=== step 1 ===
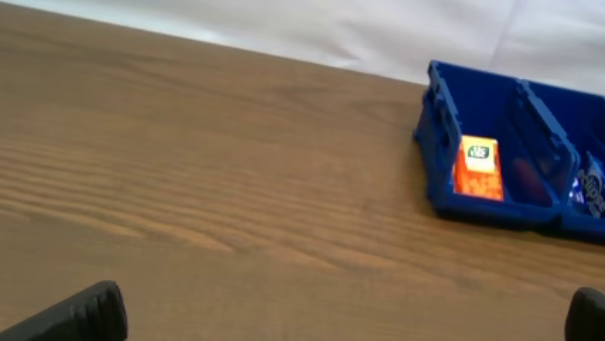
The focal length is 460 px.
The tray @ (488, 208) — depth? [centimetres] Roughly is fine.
36 cm

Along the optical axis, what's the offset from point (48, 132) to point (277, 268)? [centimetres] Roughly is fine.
-9 cm

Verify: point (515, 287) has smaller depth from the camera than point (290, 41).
Yes

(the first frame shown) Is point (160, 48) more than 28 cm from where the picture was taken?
Yes

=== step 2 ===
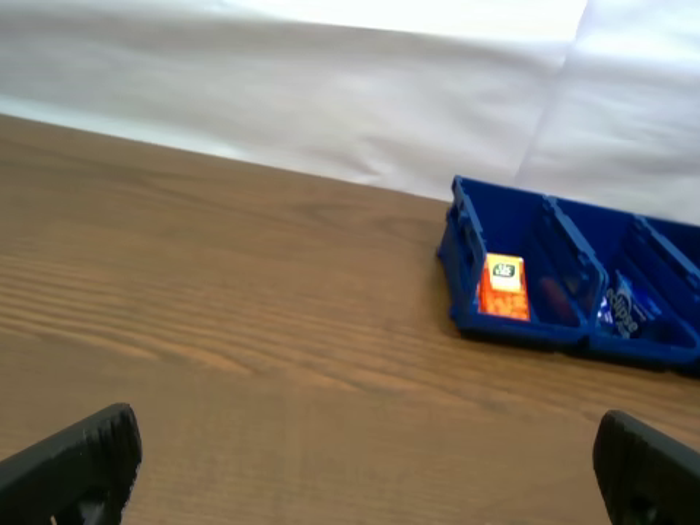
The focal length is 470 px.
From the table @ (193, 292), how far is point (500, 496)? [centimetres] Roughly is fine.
26 cm

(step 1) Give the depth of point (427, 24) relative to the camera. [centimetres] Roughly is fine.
55 cm

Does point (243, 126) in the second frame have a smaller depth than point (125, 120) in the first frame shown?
No

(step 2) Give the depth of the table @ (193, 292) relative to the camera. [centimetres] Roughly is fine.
38 cm

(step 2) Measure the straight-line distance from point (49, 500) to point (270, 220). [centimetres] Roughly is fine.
43 cm

